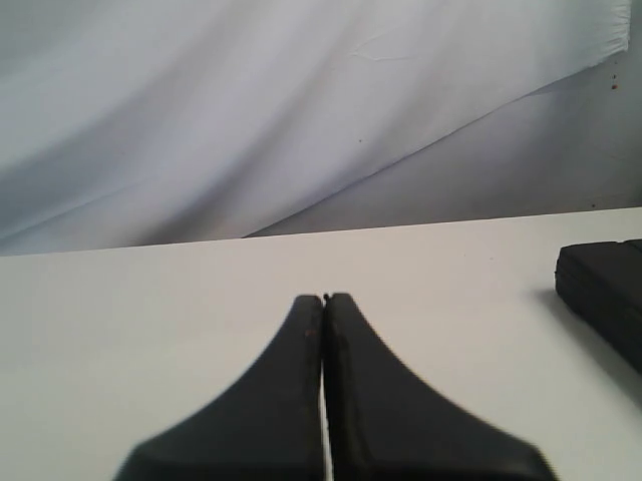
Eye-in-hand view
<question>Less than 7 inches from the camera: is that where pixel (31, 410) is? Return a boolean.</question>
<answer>false</answer>
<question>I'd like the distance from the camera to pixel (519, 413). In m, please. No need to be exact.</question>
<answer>0.38 metres</answer>
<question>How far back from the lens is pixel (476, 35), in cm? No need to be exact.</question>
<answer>93 centimetres</answer>
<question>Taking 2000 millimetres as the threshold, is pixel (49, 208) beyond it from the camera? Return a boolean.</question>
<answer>false</answer>
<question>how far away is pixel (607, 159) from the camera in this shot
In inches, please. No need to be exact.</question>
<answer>41 inches</answer>
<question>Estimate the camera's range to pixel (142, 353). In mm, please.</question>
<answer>482 millimetres</answer>
